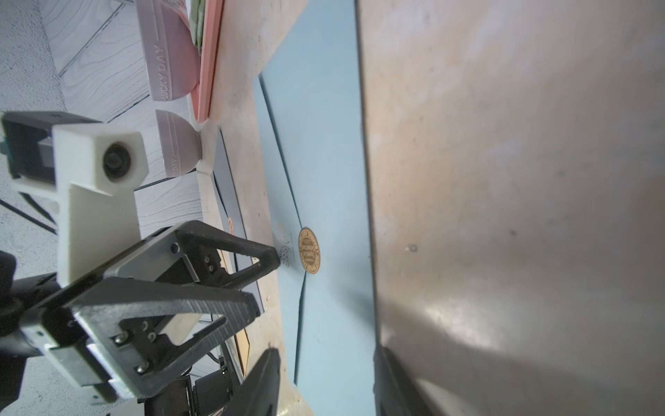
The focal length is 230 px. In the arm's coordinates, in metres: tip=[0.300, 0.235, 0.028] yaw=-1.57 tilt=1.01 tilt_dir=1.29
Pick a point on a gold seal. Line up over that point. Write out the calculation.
Gold seal: pixel (308, 244)
Going straight down, the gripper lands at: (360, 338)
Offset right in the picture ≈ -0.043 m
Offset up in the picture ≈ 0.029 m
Picture right, in the arm's axes = (cos(yaw), sin(yaw)) = (cos(-1.57), sin(-1.57)) = (0.001, -1.000)
Picture up, in the arm's axes = (-sin(yaw), cos(yaw)) = (1.000, 0.001)
Move = offset right × picture right + offset up × picture up = -0.043 × (0.001, -1.000) + 0.029 × (1.000, 0.001) = (0.029, 0.043) m
New position = tip + move = (0.300, 0.235) + (0.029, 0.043) = (0.329, 0.278) m
Length of the move = √(0.029² + 0.043²) = 0.052 m
Lined up before the move (within 0.02 m)? 0.052 ≥ 0.02, so no
